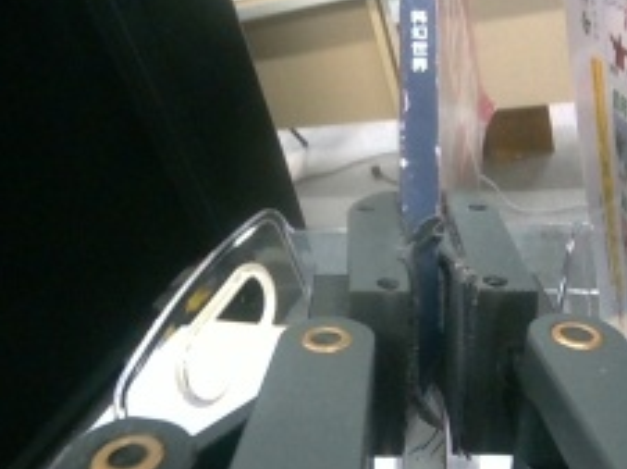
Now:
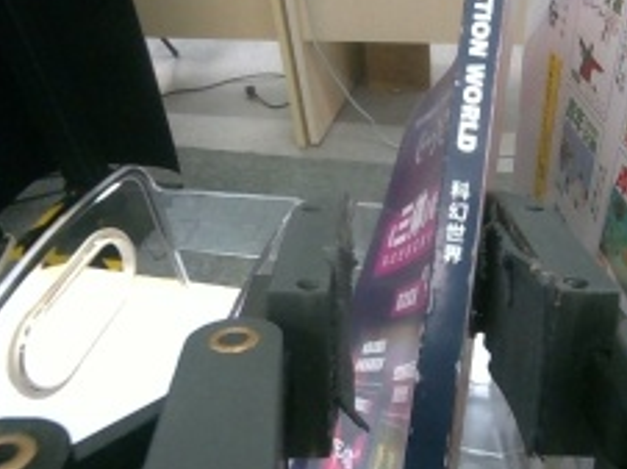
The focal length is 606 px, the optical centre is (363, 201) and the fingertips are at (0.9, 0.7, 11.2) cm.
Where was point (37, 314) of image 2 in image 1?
[196, 333]
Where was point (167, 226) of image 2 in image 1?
[306, 271]
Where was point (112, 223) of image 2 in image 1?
[252, 261]
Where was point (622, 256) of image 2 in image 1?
out of view
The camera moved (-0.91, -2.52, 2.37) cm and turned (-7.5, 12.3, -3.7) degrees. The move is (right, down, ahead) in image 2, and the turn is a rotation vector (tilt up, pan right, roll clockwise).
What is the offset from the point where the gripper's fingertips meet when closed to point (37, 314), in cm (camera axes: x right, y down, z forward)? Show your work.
In image 1: (196, 333)
Lens distortion: small
Corrected for the turn = (196, 333) rotated by (7.5, -12.3, 3.7) degrees = (43, 243)
Disparity in y = 243 - 314 = -71 px
Pixels from centre = 243 - 201 = 42 px
Depth = (focal length * move down - pixels from centre * move ahead) / disparity = (606 * (-2.52) - 42 * 2.37) / (-71) = (-1527.12 - 99.54) / (-71) = -1626.66 / (-71) = 22.9 cm
Right of the camera ~ -12.4 cm
Down from the camera ~ 4.4 cm
From the fingertips = (right, down, depth) - fingertips = (-12.4, 4.4, 22.9) - (0.9, 0.7, 11.2) = (-13.3, 3.7, 11.7) cm
Between the fingers? no
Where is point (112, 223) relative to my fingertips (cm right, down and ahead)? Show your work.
In image 1: (252, 261)
Lens distortion: small
Corrected for the turn = (252, 261) rotated by (7.5, -12.3, 3.7) degrees = (109, 170)
Disparity in y = 170 - 223 = -53 px
Pixels from centre = 170 - 201 = -31 px
Depth = (focal length * move down - pixels from centre * move ahead) / disparity = (606 * (-2.52) - (-31) * 2.37) / (-53) = (-1527.12 - (-73.47)) / (-53) = -1453.65 / (-53) = 27.4 cm
Right of the camera = (x - centre x) * depth / focal length = (112 - 363) * 27.4 / 606 = -11.3 cm
Down from the camera = (y - centre y) * depth / focal length = (223 - 201) * 27.4 / 606 = 1.0 cm
From the fingertips = (right, down, depth) - fingertips = (-11.3, 1.0, 27.4) - (0.9, 0.7, 11.2) = (-12.2, 0.3, 16.2) cm
Between the fingers? no
